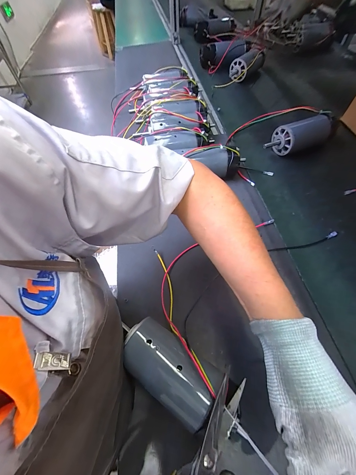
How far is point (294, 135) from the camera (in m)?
0.539
